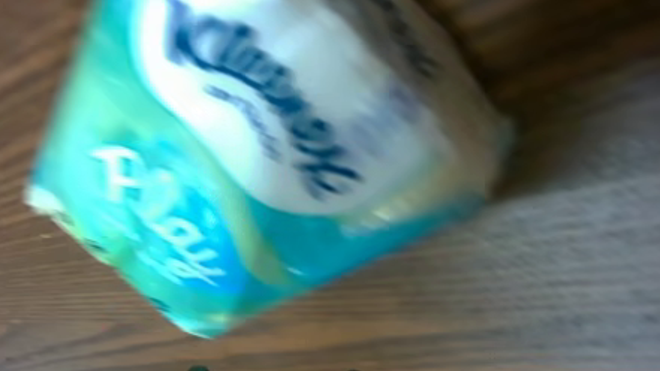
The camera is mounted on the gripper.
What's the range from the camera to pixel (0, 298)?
~213 mm.
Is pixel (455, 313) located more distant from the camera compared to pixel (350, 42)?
Yes.
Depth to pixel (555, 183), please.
~81 mm.
